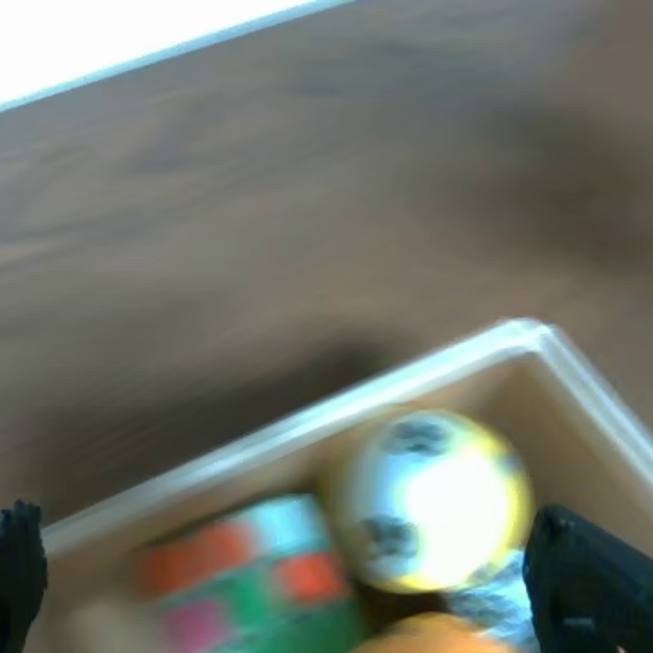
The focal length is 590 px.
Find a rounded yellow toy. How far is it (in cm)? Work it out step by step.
Location: (427, 487)
Edges: (402, 407), (454, 586)
Size in the image = √((454 - 402)² + (586 - 407)²) = 186 px
Actual size ≈ 5.9 cm
Distance from the camera = focal length · actual size / size in the image = 590 · 5.9 / 186 = 18.7 cm
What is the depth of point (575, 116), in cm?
44.8
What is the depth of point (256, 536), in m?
0.199
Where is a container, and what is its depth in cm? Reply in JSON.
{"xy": [512, 374], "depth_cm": 21.7}
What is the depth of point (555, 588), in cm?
8.1
